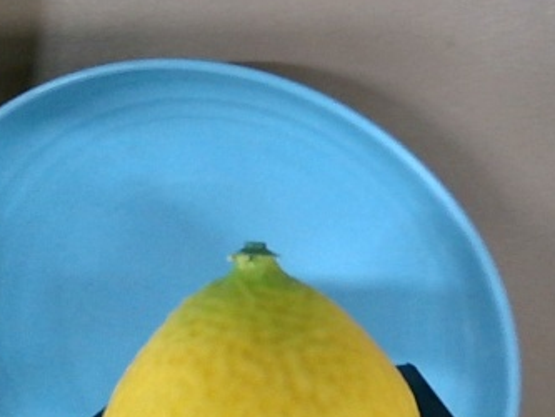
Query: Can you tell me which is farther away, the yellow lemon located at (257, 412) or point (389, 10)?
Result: point (389, 10)
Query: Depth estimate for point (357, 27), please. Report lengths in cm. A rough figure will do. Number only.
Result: 19
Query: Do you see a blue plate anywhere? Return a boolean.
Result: True
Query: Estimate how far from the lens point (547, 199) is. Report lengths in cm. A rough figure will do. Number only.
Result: 19
